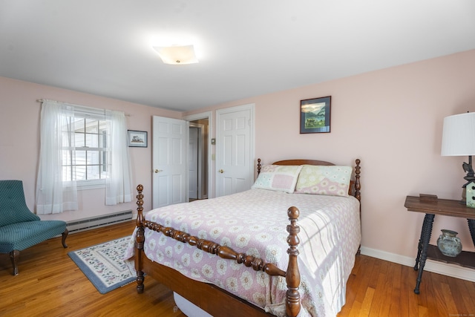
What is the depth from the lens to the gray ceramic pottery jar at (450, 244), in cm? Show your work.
Edge pixels: (449, 229), (449, 257)
Actual size across the view ≈ 24.4 cm
Apparent size = 257 − 229 = 28 px
Focal length ≈ 210 px
Depth = focal length × actual size / apparent size = 210 × 24.4 / 28 = 183.0 cm
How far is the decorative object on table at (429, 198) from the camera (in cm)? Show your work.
Edge pixels: (419, 197), (437, 198)
Actual size across the view ≈ 18.3 cm
Apparent size = √((437 − 419)² + (198 − 197)²) = 18 px
Depth = focal length × actual size / apparent size = 210 × 18.3 / 18 = 213.5 cm
